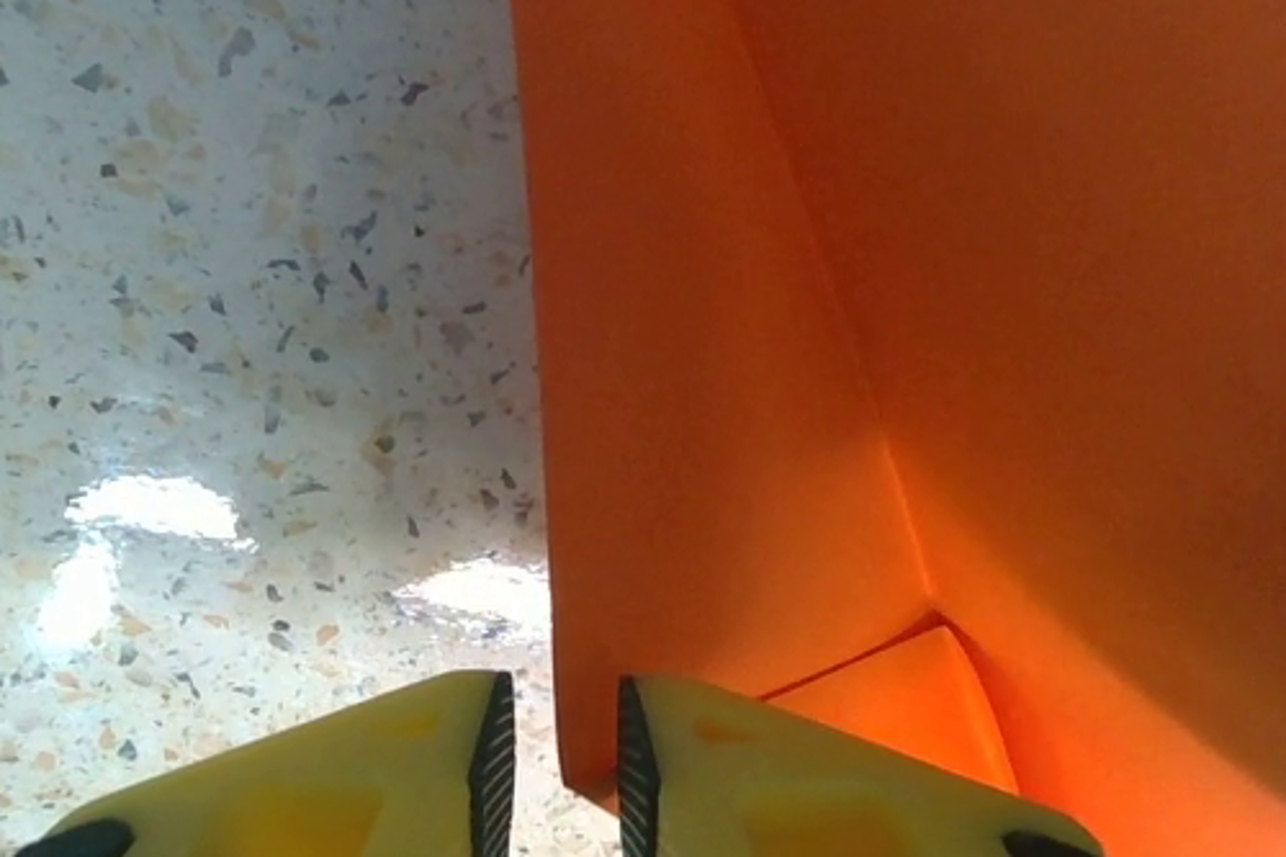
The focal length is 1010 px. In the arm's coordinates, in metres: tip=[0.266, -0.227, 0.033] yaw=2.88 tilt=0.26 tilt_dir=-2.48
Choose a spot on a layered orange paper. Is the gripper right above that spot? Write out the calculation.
Layered orange paper: at (950, 55)
Where the gripper would land: (557, 683)
Offset right in the picture ~ 0.032 m
Offset up in the picture ~ 0.059 m
Picture right, in the arm's axes = (cos(yaw), sin(yaw)) = (cos(2.88), sin(2.88)) = (-0.966, 0.259)
Picture up, in the arm's axes = (-sin(yaw), cos(yaw)) = (-0.259, -0.966)
Move = offset right * picture right + offset up * picture up = 0.032 * (-0.966, 0.259) + 0.059 * (-0.259, -0.966) = (-0.046, -0.049) m
Goal = tip + move = (0.266, -0.227) + (-0.046, -0.049) = (0.220, -0.276) m
Length of the move = sqrt((-0.046)**2 + (-0.049)**2) = 0.067 m
Lined up (within 0.02 m)? 0.067 >= 0.02, so no
